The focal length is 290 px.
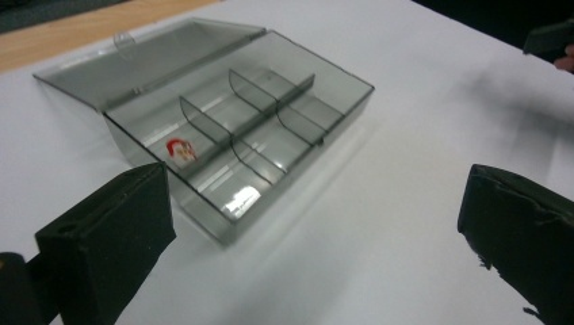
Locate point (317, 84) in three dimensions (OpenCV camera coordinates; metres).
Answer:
(0.031, -0.079, 0.299)

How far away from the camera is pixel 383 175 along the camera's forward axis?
262 millimetres

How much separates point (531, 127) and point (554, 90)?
117 millimetres

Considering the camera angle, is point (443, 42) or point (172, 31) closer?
point (172, 31)

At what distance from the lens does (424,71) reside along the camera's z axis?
38.1cm

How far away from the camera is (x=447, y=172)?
27.7 cm

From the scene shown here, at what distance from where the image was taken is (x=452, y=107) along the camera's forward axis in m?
0.34

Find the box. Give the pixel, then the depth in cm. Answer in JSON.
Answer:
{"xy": [298, 129], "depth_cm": 27.4}

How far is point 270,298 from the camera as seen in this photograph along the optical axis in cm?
18.4

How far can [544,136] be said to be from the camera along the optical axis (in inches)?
13.26

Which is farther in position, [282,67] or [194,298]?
[282,67]

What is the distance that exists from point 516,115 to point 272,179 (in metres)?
0.32

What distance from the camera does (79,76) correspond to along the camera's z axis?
0.27m

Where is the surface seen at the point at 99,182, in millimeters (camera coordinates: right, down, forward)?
(-137, 14, 213)

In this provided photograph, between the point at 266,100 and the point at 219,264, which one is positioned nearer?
the point at 219,264

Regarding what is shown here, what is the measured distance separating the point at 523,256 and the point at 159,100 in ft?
0.78

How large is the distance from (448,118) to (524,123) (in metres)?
0.10

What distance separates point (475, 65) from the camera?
411mm
